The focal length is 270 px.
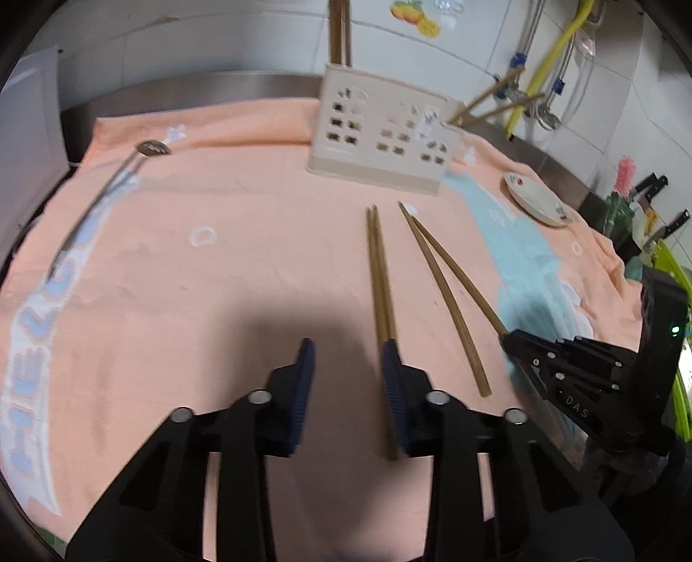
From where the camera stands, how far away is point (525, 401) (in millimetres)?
167

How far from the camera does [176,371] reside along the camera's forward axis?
0.429 feet

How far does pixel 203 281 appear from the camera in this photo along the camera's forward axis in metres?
0.18

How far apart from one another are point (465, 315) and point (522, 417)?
0.16m

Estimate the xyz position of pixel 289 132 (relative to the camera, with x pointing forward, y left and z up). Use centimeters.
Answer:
(35.2, 8.9, 22.2)

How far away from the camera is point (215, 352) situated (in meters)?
0.15

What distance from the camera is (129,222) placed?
7.39 inches

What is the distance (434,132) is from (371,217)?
144 millimetres

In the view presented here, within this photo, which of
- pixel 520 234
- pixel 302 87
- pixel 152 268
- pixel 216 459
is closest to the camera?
pixel 216 459

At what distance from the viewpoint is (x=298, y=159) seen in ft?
1.11

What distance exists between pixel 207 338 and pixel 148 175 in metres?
0.25

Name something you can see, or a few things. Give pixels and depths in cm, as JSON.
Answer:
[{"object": "holder", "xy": [381, 143], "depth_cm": 29.3}, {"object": "metal spoon", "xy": [153, 148], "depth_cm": 25.2}]

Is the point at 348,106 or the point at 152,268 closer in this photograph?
the point at 152,268

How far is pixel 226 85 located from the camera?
0.29m

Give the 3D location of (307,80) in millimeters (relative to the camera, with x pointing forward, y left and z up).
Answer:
(320, 62, 303)

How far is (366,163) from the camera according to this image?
313mm

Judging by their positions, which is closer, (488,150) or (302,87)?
(302,87)

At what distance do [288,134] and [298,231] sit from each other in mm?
215
